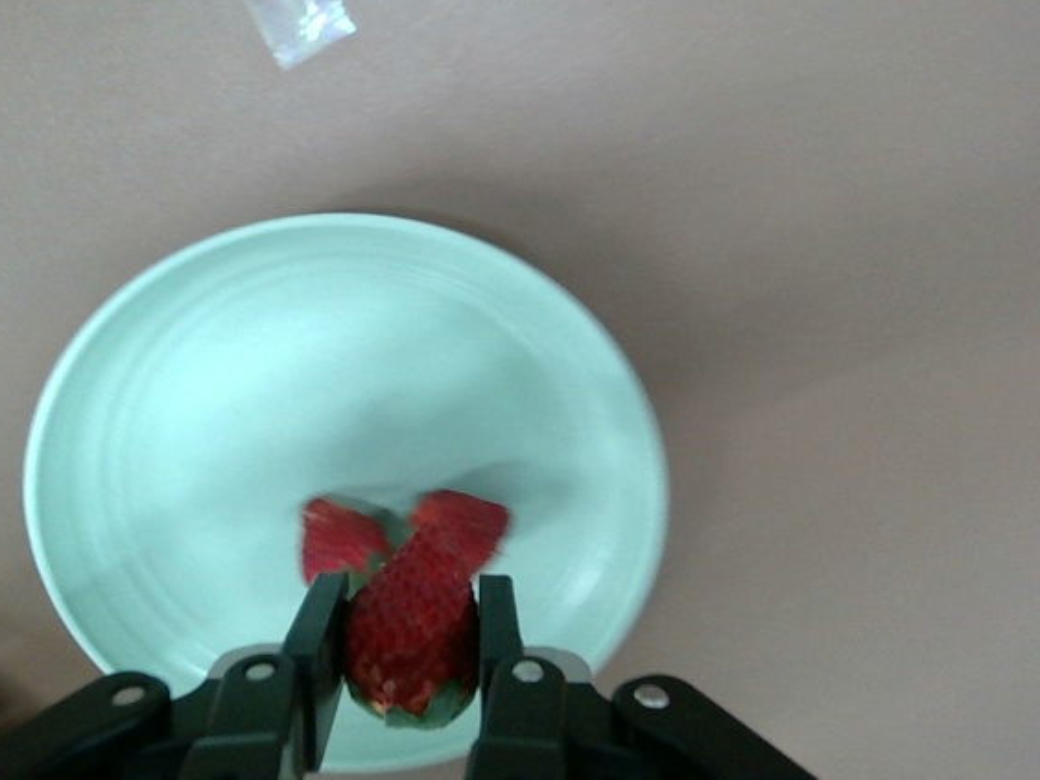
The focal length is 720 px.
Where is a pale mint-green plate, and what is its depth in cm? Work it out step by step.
Location: (386, 360)
Endpoints: (26, 469), (655, 427)
Span in the image = sqrt((655 - 26)^2 + (469 - 427)^2) = 630 px
Actual span ≈ 18.8 cm
Depth = focal length * actual span / span in the image = 720 * 18.8 / 630 = 21.5 cm
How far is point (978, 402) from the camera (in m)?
0.252
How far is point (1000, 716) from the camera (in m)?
0.297
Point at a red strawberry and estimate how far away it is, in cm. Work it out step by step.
Location: (410, 631)
Endpoints: (411, 537), (411, 725)
Span in the image = 725 - 537 = 188 px
Actual span ≈ 3.9 cm
Depth = focal length * actual span / span in the image = 720 * 3.9 / 188 = 14.9 cm
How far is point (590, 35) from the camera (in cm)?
20.8
